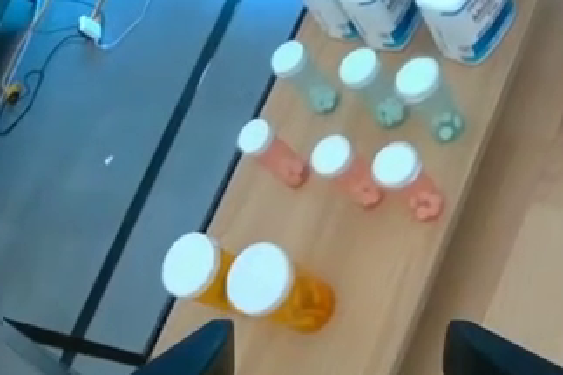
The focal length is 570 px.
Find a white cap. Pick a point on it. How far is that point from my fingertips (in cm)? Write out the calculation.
Where the fingertips would meet: pixel (339, 355), depth ≈ 11.0 cm
White cap: pixel (260, 274), depth ≈ 34.0 cm
Forward = object depth − fingertip depth = 34.0 − 11.0 = 23.0 cm
Right of the fingertips ≈ -2.6 cm
Down from the fingertips ≈ -0.9 cm
Distance = √(forward² + right² + down²) = √(23.0² + (-2.6)² + (-0.9)²) = 23.2 cm
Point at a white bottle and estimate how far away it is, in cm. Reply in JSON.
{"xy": [466, 0], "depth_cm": 34.0}
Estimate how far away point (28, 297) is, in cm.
211.6
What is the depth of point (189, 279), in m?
0.371
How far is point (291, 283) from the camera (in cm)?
33.5
